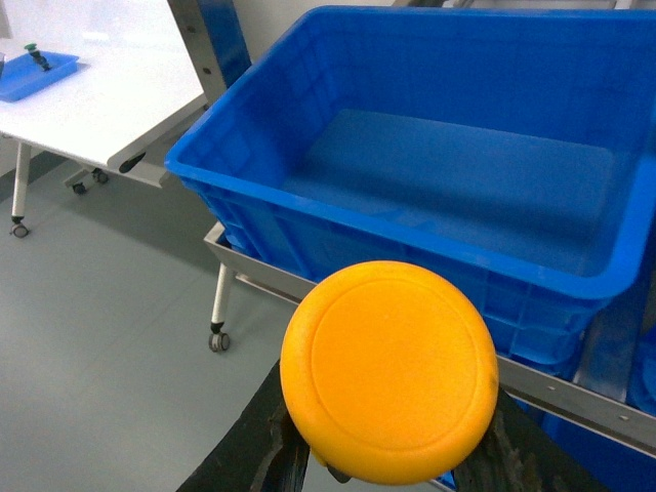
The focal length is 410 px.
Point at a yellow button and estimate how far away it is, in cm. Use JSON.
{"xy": [390, 370], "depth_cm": 6.9}
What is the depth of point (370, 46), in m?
0.548
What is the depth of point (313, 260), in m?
0.445
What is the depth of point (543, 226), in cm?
45.9
